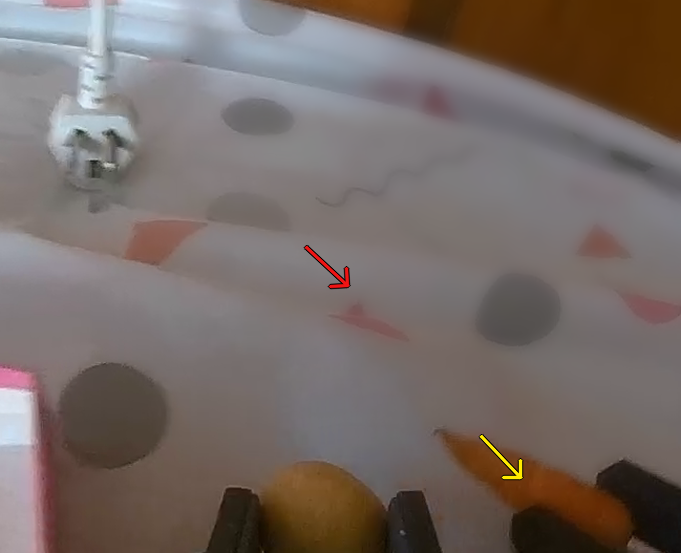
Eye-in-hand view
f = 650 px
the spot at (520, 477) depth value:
151 mm
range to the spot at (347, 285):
206 mm
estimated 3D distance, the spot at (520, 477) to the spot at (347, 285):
84 mm
